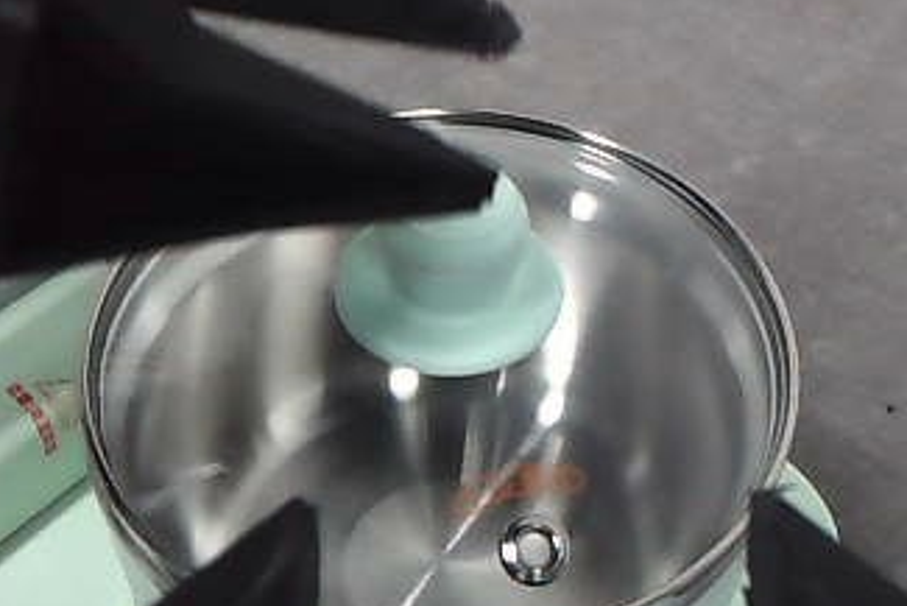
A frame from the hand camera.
The remaining forward travel before the fingers are even with the lid seen at <646, 353> is 17.9 centimeters.
In the photo, the lid seen at <646, 353> is found to the right of the gripper.
